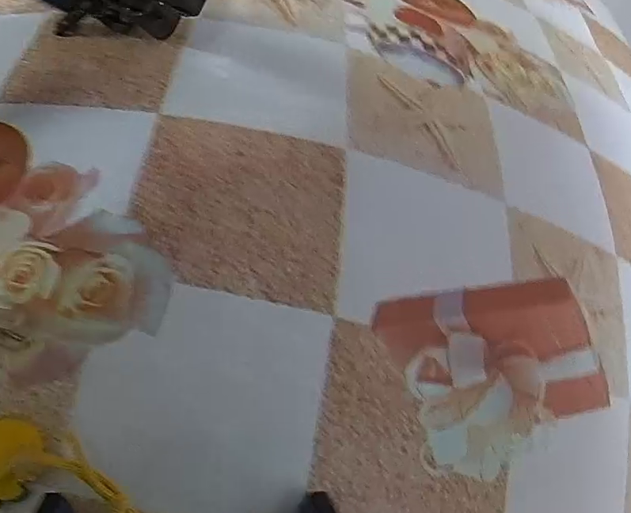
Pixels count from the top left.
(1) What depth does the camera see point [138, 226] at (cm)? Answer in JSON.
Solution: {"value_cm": 14.0}
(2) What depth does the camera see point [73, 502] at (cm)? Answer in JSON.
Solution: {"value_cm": 10.0}
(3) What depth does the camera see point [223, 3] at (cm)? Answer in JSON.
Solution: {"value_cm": 20.1}
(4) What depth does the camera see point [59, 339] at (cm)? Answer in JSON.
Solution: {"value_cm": 11.9}
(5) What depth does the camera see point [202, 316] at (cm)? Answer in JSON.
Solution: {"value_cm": 13.2}
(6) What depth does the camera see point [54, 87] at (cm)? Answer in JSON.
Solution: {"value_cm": 15.9}
